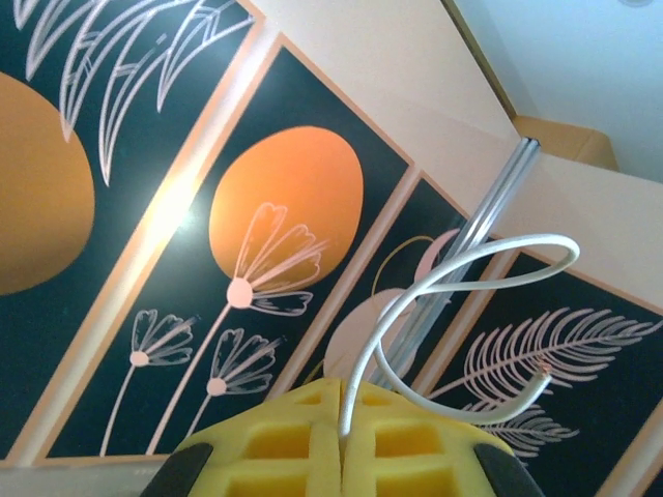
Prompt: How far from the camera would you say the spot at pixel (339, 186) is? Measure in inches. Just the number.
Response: 25

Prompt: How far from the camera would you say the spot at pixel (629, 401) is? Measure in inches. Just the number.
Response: 25

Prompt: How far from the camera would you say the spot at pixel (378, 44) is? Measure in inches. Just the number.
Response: 22

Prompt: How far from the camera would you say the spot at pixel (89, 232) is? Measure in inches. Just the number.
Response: 18

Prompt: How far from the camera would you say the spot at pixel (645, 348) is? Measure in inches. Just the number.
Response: 26

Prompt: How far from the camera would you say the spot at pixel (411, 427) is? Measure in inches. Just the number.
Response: 3

